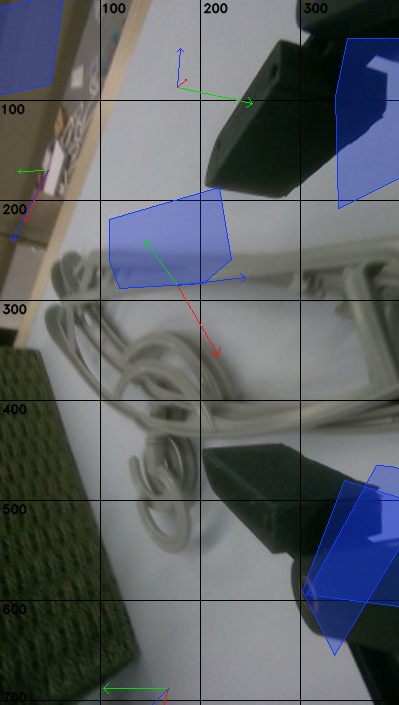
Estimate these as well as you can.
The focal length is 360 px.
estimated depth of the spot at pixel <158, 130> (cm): 32
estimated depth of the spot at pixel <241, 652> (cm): 23
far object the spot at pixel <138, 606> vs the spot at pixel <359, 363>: spot at pixel <138, 606>
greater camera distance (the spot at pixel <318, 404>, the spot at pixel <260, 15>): spot at pixel <260, 15>
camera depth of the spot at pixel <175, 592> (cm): 27
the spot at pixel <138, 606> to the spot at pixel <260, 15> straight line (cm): 45
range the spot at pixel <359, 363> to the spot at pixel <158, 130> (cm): 27
